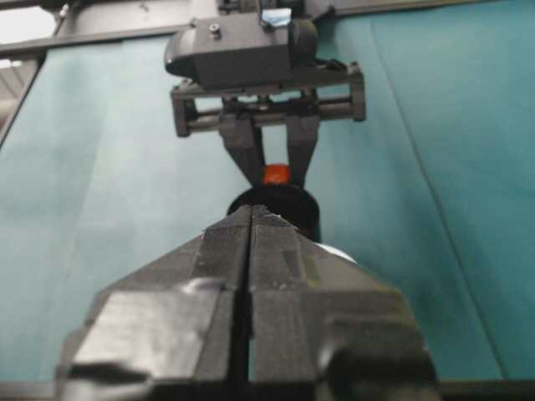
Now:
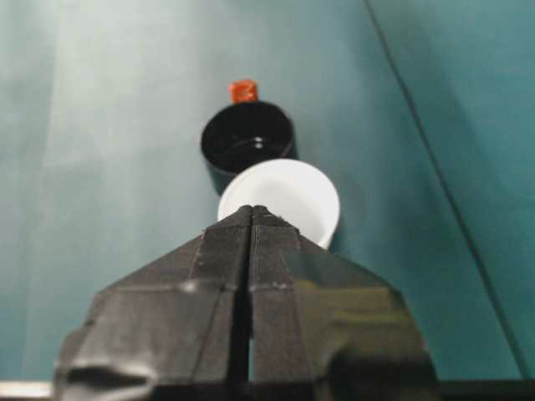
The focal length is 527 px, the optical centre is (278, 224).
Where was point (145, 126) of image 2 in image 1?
[179, 199]
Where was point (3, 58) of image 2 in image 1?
[55, 124]
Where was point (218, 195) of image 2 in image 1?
hidden
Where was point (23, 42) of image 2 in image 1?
[75, 112]
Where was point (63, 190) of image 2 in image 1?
[92, 250]
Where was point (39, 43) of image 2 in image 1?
[90, 114]
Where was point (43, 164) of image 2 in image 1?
[77, 223]
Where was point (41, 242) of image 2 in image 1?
[64, 298]
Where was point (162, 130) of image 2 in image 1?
[195, 204]
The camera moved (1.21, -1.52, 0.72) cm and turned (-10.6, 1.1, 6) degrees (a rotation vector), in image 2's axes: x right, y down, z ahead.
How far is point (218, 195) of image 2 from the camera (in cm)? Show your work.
In image 1: hidden, so can't triangulate
Depth ≈ 43.4 cm
